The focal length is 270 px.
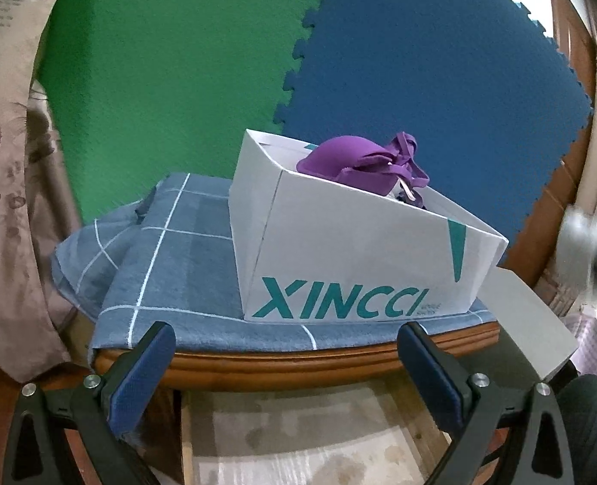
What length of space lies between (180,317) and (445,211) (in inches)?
14.43

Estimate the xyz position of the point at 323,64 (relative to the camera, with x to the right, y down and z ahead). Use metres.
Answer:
(0.056, -0.366, 0.453)

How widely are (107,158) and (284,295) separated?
0.543m

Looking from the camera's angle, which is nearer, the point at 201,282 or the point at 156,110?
the point at 201,282

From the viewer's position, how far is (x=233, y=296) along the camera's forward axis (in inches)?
8.22

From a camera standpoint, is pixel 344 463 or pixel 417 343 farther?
pixel 344 463

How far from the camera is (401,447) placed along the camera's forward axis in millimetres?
313

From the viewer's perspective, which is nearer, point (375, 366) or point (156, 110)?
point (375, 366)

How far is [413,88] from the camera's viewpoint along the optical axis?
0.493 metres

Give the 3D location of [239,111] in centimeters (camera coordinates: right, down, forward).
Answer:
(-11.9, -26.9, 48.6)

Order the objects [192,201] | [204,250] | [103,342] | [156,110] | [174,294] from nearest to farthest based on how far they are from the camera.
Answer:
[103,342] < [174,294] < [204,250] < [192,201] < [156,110]

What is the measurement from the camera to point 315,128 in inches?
20.79

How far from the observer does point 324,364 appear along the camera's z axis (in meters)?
0.183

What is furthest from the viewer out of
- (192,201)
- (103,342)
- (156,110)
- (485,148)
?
(485,148)

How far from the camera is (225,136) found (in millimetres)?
506

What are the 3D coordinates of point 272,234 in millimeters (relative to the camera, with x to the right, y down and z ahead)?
(-16, -5, 159)

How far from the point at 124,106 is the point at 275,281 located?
532mm

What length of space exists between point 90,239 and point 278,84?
0.478 m

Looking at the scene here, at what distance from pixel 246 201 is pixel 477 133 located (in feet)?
2.259

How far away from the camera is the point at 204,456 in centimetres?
23.8

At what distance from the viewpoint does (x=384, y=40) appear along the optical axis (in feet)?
1.396

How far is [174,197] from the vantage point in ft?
1.115

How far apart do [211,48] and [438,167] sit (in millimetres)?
603
